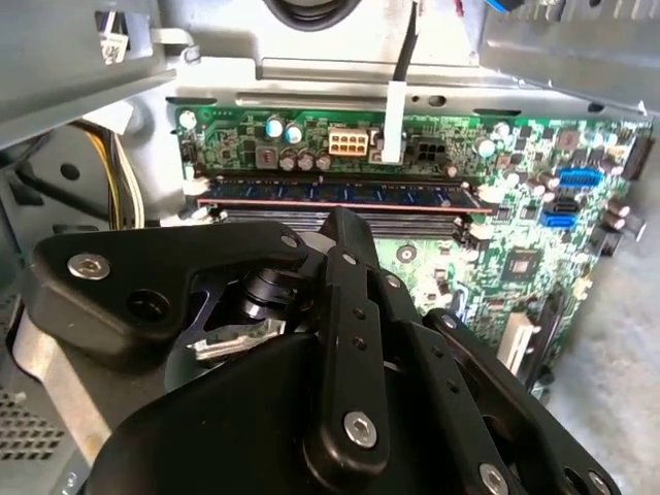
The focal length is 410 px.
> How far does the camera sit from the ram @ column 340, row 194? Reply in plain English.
About 19.4cm.
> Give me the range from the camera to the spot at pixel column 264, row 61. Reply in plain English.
20.3cm or so.
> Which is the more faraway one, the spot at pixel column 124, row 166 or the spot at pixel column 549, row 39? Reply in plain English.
The spot at pixel column 124, row 166 is more distant.
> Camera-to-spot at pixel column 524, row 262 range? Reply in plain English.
24.8cm, roughly.
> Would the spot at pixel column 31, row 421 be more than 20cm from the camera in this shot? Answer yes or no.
No
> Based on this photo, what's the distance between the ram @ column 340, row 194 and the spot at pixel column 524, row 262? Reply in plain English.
13.0cm
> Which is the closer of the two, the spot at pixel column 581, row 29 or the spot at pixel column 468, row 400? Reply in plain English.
The spot at pixel column 468, row 400 is nearer the lens.
